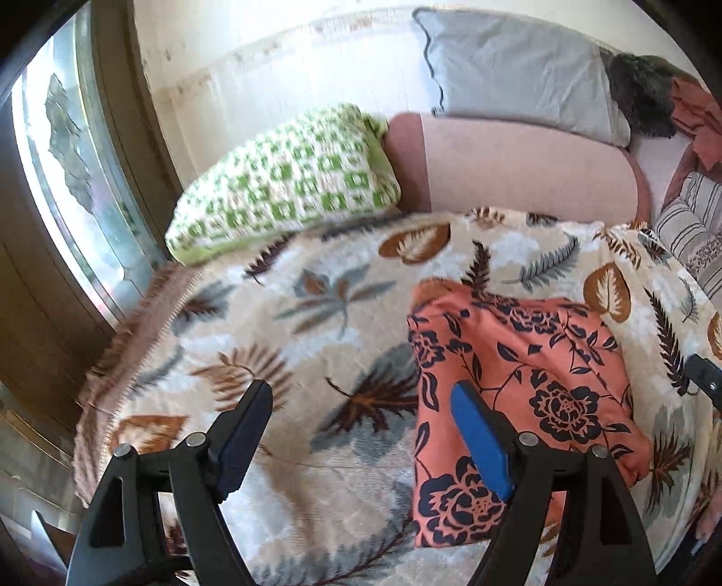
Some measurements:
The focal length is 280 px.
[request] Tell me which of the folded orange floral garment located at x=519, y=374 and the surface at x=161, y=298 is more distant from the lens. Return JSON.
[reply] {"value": "surface at x=161, y=298"}
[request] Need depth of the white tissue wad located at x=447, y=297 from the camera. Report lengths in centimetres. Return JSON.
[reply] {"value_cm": null}
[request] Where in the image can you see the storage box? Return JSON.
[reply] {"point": null}
